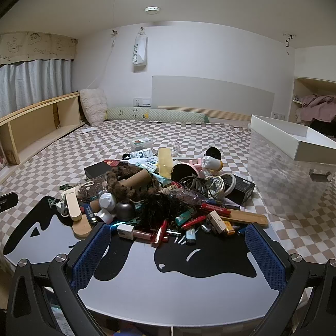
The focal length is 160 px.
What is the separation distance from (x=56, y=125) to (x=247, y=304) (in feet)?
5.401

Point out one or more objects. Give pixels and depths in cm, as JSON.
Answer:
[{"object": "white lid", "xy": [278, 134], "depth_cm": 33.6}]

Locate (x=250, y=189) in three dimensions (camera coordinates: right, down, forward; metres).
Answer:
(0.265, 0.068, 0.460)

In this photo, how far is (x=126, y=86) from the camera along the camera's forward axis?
1.319 meters

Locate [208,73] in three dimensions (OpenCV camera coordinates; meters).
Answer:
(0.342, -0.832, 1.195)

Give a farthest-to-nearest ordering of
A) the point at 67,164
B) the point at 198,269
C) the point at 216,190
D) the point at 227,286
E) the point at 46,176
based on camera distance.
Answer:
the point at 67,164 > the point at 46,176 > the point at 216,190 > the point at 198,269 > the point at 227,286

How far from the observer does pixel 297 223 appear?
0.350 m

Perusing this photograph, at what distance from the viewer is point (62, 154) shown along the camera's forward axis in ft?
2.492

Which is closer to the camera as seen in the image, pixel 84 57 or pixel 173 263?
pixel 173 263

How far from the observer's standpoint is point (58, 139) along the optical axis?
2.975ft

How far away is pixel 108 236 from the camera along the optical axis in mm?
101

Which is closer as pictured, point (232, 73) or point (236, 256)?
point (236, 256)

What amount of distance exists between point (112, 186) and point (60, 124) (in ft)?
4.048

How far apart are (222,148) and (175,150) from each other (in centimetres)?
26.8

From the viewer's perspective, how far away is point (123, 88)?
1.334 m

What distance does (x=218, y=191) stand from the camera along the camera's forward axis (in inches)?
16.97

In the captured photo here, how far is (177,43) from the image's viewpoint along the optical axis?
1.085 metres

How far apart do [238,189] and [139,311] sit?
16.19 inches
